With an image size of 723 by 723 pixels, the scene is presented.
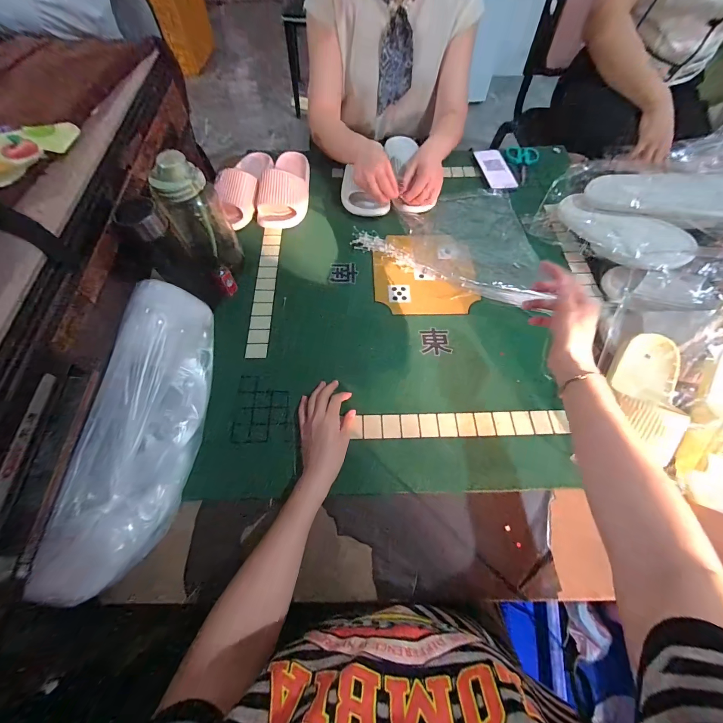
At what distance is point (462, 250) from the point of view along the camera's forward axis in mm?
708

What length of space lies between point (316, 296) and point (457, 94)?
27.45 inches

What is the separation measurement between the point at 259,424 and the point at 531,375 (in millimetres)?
482

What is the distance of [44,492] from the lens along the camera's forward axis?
348mm

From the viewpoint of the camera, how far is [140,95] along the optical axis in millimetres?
549

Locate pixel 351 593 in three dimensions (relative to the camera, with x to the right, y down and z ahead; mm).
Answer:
(-13, 315, 432)

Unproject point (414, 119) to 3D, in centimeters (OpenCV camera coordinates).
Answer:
(15.4, -70.0, 91.8)

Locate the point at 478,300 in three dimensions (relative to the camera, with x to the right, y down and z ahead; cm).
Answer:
(24.2, -12.5, 65.3)

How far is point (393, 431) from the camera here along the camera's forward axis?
0.531 meters

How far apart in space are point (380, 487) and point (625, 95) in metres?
1.148

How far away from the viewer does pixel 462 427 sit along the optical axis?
531mm

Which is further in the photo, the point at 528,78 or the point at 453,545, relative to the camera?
the point at 528,78

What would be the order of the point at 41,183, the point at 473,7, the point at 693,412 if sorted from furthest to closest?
the point at 473,7 → the point at 693,412 → the point at 41,183

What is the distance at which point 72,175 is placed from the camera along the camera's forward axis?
42.7 centimetres

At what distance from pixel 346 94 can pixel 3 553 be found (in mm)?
1093

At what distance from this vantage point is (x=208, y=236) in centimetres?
61.7

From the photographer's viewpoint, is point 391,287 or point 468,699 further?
point 391,287

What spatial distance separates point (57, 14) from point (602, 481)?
4.427 feet

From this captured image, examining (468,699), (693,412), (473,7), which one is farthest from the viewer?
(473,7)

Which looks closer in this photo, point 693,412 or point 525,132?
point 693,412

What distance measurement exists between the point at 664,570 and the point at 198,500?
557 mm

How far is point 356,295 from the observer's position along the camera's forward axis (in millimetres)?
659

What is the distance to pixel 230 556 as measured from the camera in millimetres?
456
